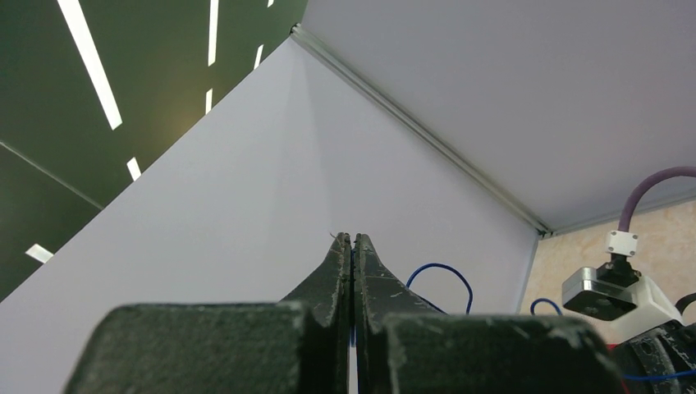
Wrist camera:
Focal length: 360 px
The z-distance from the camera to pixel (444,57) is 83.5 centimetres.
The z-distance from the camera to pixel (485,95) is 85.7 centimetres.
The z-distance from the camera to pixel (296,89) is 93.3 centimetres.
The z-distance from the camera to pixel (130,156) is 259.8 centimetres.
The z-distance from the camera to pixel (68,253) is 62.7 centimetres.
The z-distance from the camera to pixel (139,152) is 265.1 centimetres.
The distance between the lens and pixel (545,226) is 108.1 centimetres.
